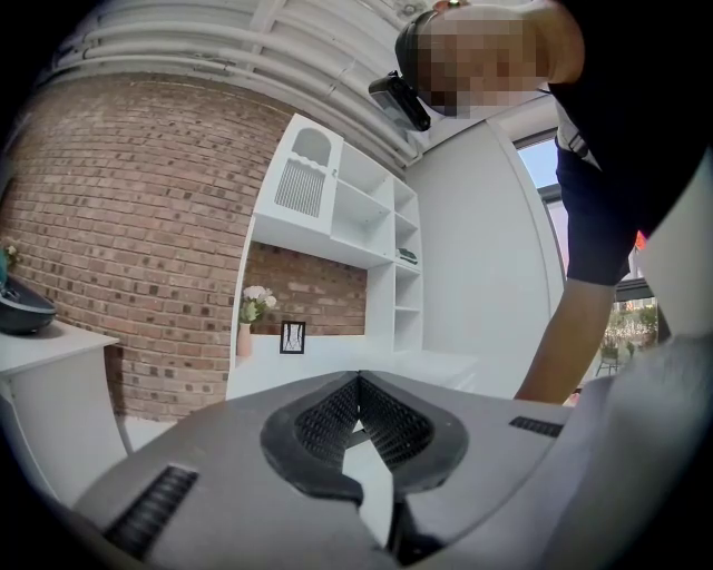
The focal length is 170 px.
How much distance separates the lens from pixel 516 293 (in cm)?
87.5

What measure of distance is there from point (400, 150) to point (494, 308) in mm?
1770

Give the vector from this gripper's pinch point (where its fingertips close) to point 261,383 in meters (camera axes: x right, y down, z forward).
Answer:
(-0.278, 0.219, 0.269)

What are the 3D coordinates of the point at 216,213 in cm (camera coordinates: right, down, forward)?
(-74.2, -36.8, 67.2)

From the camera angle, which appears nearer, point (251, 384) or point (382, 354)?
point (251, 384)

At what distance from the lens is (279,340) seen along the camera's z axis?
2.383 feet

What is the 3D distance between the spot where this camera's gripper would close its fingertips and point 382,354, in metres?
0.896

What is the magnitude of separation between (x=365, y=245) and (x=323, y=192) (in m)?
0.526

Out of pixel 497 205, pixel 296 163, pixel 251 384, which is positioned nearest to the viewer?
pixel 251 384

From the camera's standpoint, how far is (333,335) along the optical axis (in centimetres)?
101.5

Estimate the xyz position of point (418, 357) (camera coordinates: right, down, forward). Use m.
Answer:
(0.364, 0.465, 0.970)

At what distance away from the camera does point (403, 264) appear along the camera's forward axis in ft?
3.359

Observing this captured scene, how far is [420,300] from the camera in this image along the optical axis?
111.2cm

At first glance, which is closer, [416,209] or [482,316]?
[482,316]

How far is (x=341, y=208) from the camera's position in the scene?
1009mm

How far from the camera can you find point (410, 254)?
1.098 m

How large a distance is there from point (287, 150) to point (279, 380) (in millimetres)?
902

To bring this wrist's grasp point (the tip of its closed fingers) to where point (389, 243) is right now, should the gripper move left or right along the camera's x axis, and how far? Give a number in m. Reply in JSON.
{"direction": "right", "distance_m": 0.170}

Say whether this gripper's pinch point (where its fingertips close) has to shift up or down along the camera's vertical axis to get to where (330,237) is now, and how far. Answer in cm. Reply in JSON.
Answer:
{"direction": "up", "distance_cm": 25.5}

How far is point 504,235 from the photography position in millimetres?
976

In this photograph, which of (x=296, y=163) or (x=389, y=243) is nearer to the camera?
(x=296, y=163)

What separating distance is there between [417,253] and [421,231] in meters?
0.508

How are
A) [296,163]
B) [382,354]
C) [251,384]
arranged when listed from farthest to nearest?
[382,354] → [296,163] → [251,384]

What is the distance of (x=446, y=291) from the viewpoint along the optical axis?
1268 millimetres

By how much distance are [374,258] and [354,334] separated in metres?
0.533

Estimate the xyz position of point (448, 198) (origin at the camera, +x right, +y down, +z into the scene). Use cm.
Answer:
(82.4, -80.1, 136.4)

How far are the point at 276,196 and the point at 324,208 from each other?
20.6cm
